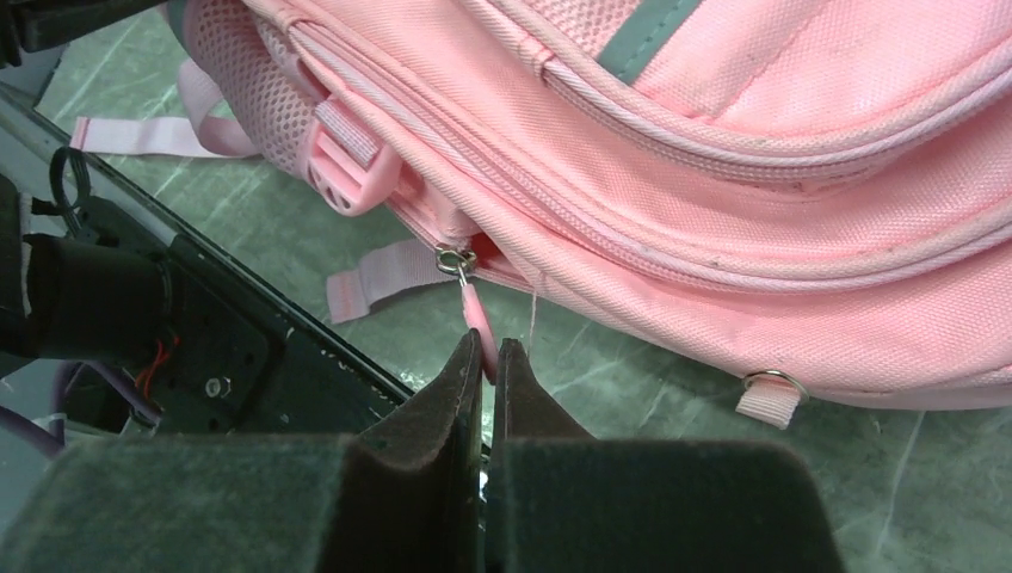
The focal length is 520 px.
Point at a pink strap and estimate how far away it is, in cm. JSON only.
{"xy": [395, 269], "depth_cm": 26.2}
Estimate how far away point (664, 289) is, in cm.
13.9
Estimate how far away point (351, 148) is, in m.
0.161
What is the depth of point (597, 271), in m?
0.139
